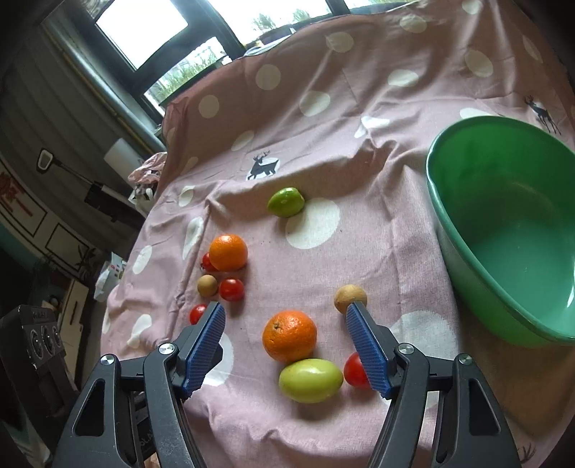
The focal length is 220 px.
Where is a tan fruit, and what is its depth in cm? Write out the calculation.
Pixel: (350, 293)
Opposite edges: (333, 303), (365, 292)
Size in pixels = √((365 - 333)² + (303 - 292)²) = 34 px
Actual size ≈ 2.6 cm
Depth = focal length · actual size / size in pixels = 220 · 2.6 / 34 = 16.8 cm
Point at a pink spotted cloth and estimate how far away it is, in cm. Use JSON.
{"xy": [340, 112], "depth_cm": 34.8}
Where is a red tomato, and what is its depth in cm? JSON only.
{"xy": [354, 372], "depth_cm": 12.6}
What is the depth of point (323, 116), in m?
0.37
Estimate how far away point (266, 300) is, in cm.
22.4
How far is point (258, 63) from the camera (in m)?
0.41
